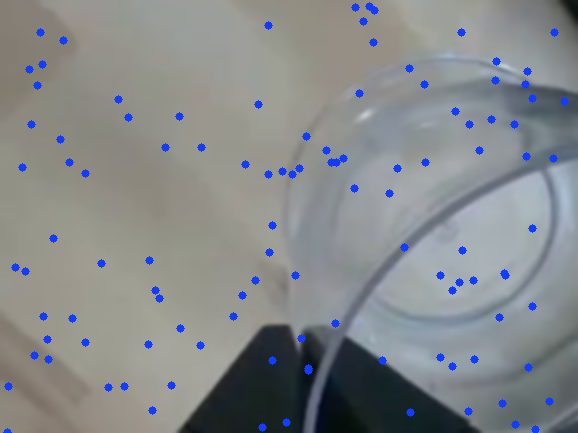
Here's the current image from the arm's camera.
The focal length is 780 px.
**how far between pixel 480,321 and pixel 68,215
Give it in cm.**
13.3 centimeters

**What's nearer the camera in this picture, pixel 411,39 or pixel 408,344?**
Pixel 408,344

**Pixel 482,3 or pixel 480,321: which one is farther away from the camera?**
Pixel 482,3

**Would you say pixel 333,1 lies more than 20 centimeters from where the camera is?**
Yes

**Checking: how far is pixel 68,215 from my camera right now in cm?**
24.6 centimeters

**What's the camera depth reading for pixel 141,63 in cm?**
24.6 centimeters

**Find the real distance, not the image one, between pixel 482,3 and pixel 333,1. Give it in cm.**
5.8 centimeters

